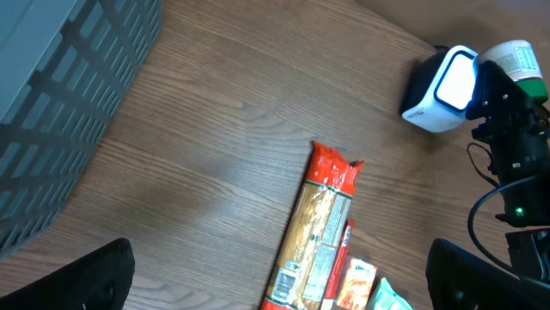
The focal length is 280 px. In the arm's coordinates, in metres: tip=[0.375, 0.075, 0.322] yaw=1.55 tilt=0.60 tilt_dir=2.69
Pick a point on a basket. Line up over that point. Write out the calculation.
Basket: pixel (60, 103)
Spot straight below the gripper: (213, 194)
Offset right in the picture ≈ -0.126 m
Offset up in the picture ≈ 0.078 m
Picture right, in the arm's axes = (cos(yaw), sin(yaw)) = (cos(1.55), sin(1.55)) = (0.021, 1.000)
Picture up, in the arm's axes = (-sin(yaw), cos(yaw)) = (-1.000, 0.021)
Move = offset right · picture right + offset up · picture up = -0.126 · (0.021, 1.000) + 0.078 · (-1.000, 0.021) = (-0.081, -0.124) m
Goal = tip + move = (0.375, 0.075) + (-0.081, -0.124) = (0.294, -0.049) m
Length of the move = √((-0.081)² + (-0.124)²) = 0.148 m
Lined up to begin with (within 0.02 m)? 0.148 ≥ 0.02, so no
